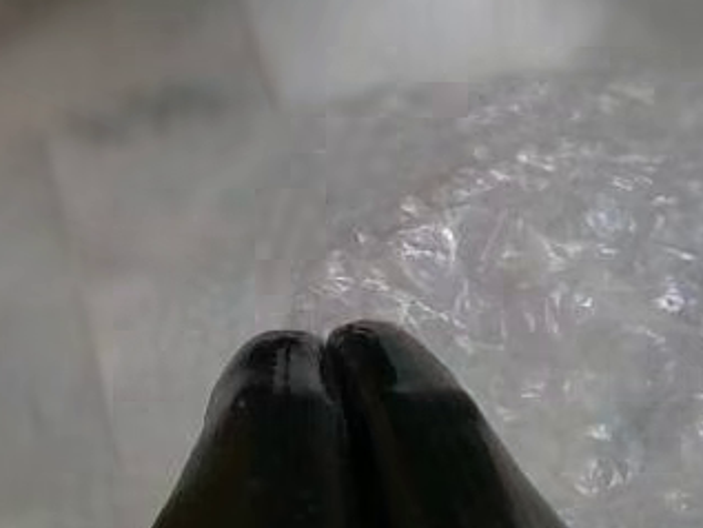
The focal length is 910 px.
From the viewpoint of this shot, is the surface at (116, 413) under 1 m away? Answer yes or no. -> Yes.
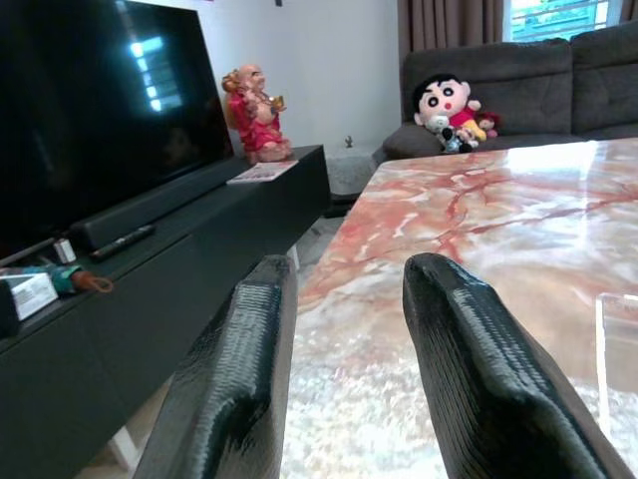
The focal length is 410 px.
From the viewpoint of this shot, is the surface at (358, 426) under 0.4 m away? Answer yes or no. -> Yes.
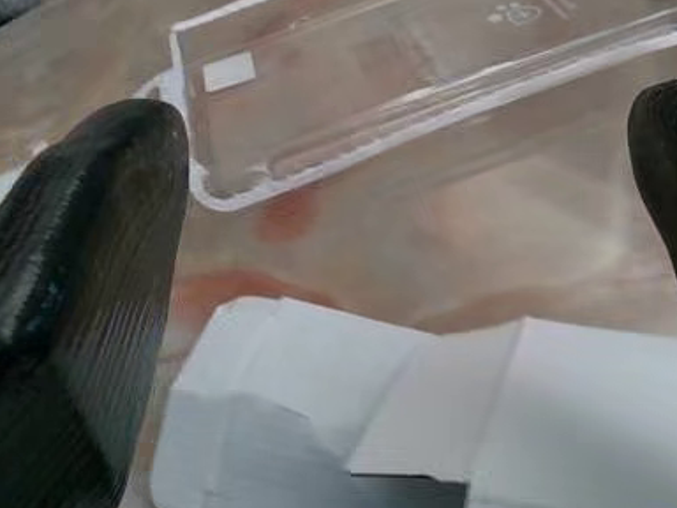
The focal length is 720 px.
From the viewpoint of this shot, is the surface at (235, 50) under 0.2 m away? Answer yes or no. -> No.
